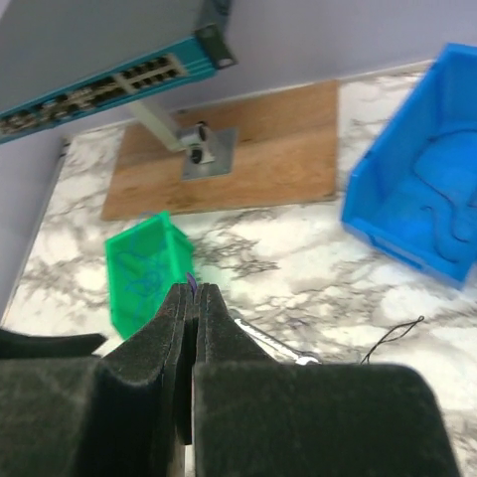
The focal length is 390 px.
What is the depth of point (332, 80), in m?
0.640
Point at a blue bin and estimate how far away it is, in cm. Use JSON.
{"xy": [432, 191], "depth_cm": 50.1}
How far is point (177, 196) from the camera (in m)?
0.685
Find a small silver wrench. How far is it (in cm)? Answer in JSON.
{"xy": [291, 352], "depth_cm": 49.6}
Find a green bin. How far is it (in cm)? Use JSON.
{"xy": [149, 257], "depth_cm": 66.4}
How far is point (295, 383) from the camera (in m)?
0.032
